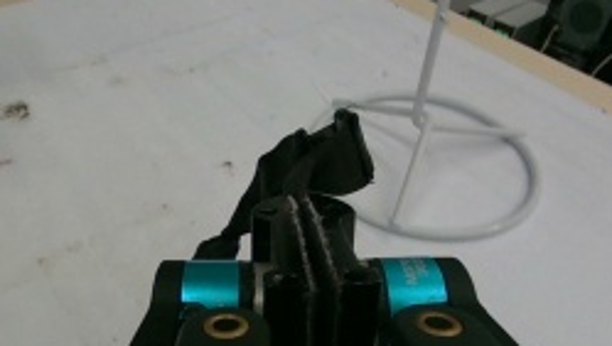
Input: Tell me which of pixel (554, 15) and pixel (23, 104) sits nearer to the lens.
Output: pixel (23, 104)
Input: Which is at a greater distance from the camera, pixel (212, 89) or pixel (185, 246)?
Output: pixel (212, 89)
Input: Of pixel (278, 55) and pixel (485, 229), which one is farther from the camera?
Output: pixel (278, 55)
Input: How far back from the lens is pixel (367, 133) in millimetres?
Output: ~356 millimetres
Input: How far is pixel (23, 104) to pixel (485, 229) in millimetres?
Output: ~307 millimetres
